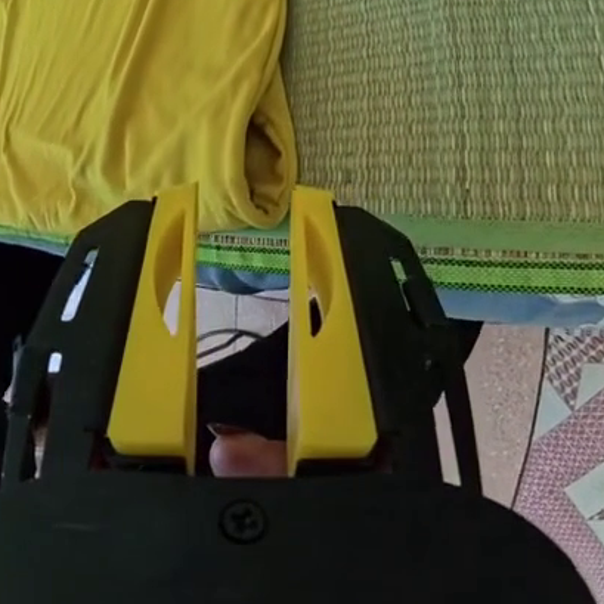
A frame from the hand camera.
Okay, the spot at x=229, y=52 versus the spot at x=480, y=135: which one's closer to the camera?
The spot at x=480, y=135
Need the camera-distance difference: the spot at x=530, y=349 minus the spot at x=163, y=151. Use cm.
About 45.2 cm
Relative to the camera, is the spot at x=5, y=14 farther off than the spot at x=589, y=366? (Y/N)
N
